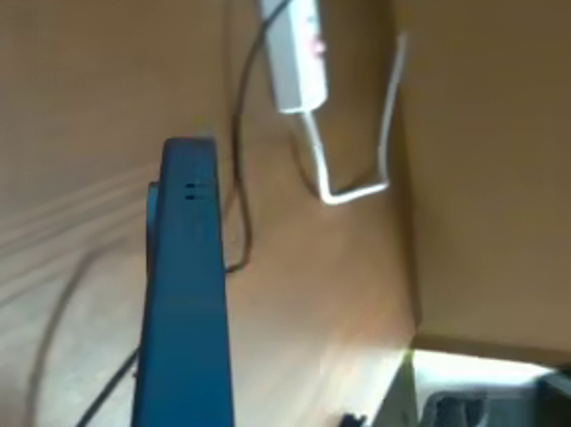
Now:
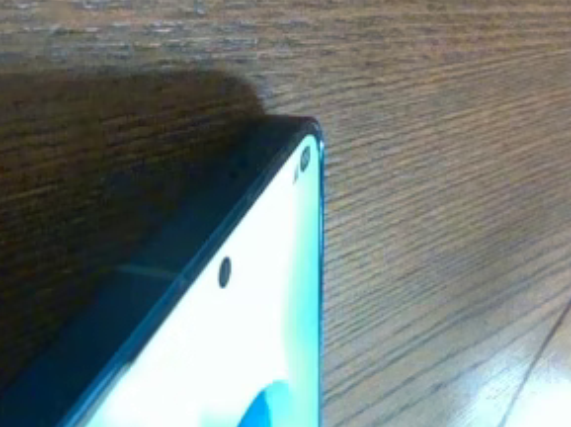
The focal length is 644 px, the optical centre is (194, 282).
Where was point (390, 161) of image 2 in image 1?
out of view
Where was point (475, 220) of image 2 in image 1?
out of view
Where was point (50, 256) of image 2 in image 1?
out of view
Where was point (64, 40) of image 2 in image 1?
out of view
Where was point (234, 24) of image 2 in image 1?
out of view
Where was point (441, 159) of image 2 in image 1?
out of view
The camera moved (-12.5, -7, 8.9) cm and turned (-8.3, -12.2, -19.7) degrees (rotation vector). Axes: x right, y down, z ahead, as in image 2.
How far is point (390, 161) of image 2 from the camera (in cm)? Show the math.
In image 1: out of view, so can't triangulate
Depth by eye: about 12.5 cm
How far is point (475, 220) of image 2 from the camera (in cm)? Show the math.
In image 1: out of view, so can't triangulate
Depth by eye: about 15.9 cm
